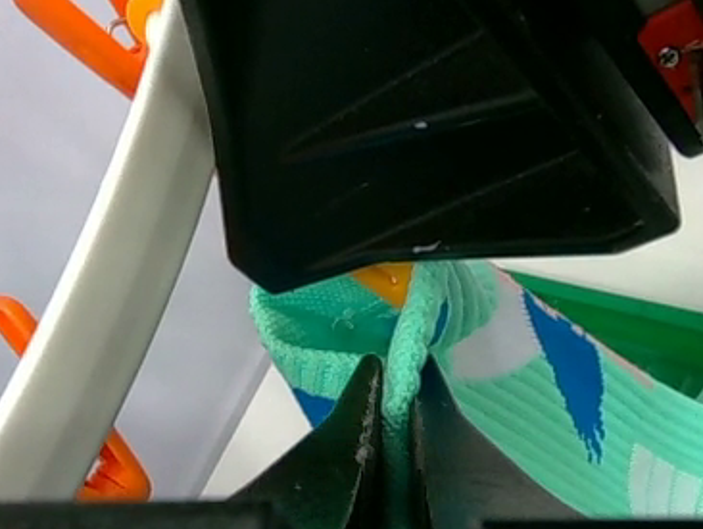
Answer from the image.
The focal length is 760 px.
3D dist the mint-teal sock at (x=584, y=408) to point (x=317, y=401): 3.2 inches
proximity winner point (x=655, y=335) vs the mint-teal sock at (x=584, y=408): The mint-teal sock at (x=584, y=408)
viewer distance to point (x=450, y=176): 3.8 inches
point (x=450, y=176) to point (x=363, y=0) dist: 1.0 inches
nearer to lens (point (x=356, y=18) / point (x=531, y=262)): Point (x=356, y=18)
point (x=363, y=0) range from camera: 3.2 inches
